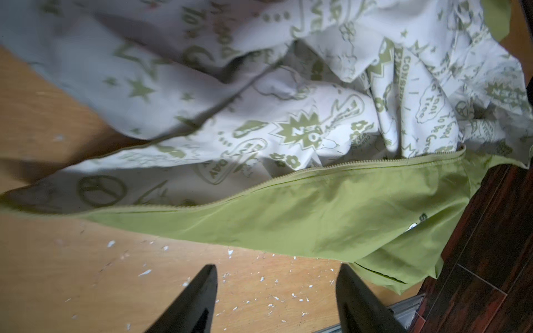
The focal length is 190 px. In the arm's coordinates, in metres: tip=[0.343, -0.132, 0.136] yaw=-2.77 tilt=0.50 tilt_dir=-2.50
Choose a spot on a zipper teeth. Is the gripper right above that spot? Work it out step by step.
Zipper teeth: pixel (134, 207)
Spot straight below the gripper: (217, 184)
Gap right in the image ≈ -0.071 m
Gap up in the image ≈ 0.003 m
Image right, in the arm's axes = (cos(yaw), sin(yaw)) = (cos(-2.77), sin(-2.77)) = (-0.932, -0.363)
Image up, in the arm's axes = (-sin(yaw), cos(yaw)) = (0.363, -0.932)
Move = gap right · image right + gap up · image up = -0.071 · (-0.932, -0.363) + 0.003 · (0.363, -0.932) = (0.067, 0.023) m
Goal = tip + move = (0.343, -0.132) + (0.067, 0.023) = (0.410, -0.109) m
Length of the move = √(0.067² + 0.023²) = 0.071 m
Lined up (within 0.02 m)? 0.071 ≥ 0.02, so no
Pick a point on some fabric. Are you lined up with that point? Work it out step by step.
Fabric: pixel (302, 91)
Spot straight below the gripper: (217, 184)
Gap right in the image ≈ 0.053 m
Gap up in the image ≈ 0.084 m
Image right, in the arm's axes = (cos(yaw), sin(yaw)) = (cos(-2.77), sin(-2.77)) = (-0.932, -0.363)
Image up, in the arm's axes = (-sin(yaw), cos(yaw)) = (0.363, -0.932)
Move = gap right · image right + gap up · image up = 0.053 · (-0.932, -0.363) + 0.084 · (0.363, -0.932) = (-0.019, -0.098) m
Goal = tip + move = (0.343, -0.132) + (-0.019, -0.098) = (0.324, -0.230) m
Length of the move = √((-0.019)² + (-0.098)²) = 0.100 m
Lined up (within 0.02 m)? 0.100 ≥ 0.02, so no
